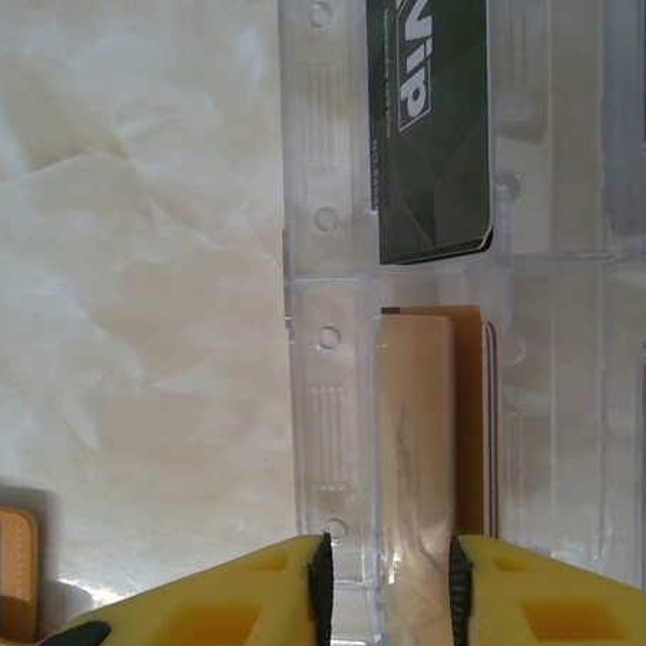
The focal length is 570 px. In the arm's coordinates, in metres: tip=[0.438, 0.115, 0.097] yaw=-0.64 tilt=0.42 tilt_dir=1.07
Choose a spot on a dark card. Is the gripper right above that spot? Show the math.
Dark card: pixel (431, 129)
Going straight down, the gripper lands at: (397, 526)
Offset right in the picture ≈ 0.008 m
Offset up in the picture ≈ 0.078 m
Picture right, in the arm's axes = (cos(yaw), sin(yaw)) = (cos(-0.64), sin(-0.64)) = (0.802, -0.597)
Picture up, in the arm's axes = (-sin(yaw), cos(yaw)) = (0.597, 0.802)
Move = offset right * picture right + offset up * picture up = 0.008 * (0.802, -0.597) + 0.078 * (0.597, 0.802) = (0.053, 0.058) m
New position = tip + move = (0.438, 0.115) + (0.053, 0.058) = (0.491, 0.173) m
Distance to move = sqrt(0.053^2 + 0.058^2) = 0.079 m
Lined up (within 0.02 m)? 0.079 >= 0.02, so no
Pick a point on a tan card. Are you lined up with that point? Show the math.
Tan card: pixel (417, 416)
Going straight down, the gripper lands at: (397, 526)
Offset right in the picture ≈ 0.005 m
Offset up in the picture ≈ 0.022 m
Picture right, in the arm's axes = (cos(yaw), sin(yaw)) = (cos(-0.64), sin(-0.64)) = (0.802, -0.597)
Picture up, in the arm's axes = (-sin(yaw), cos(yaw)) = (0.597, 0.802)
Move = offset right * picture right + offset up * picture up = 0.005 * (0.802, -0.597) + 0.022 * (0.597, 0.802) = (0.017, 0.015) m
New position = tip + move = (0.438, 0.115) + (0.017, 0.015) = (0.455, 0.130) m
Distance to move = sqrt(0.017^2 + 0.015^2) = 0.023 m
Lined up (within 0.02 m)? 0.023 >= 0.02, so no
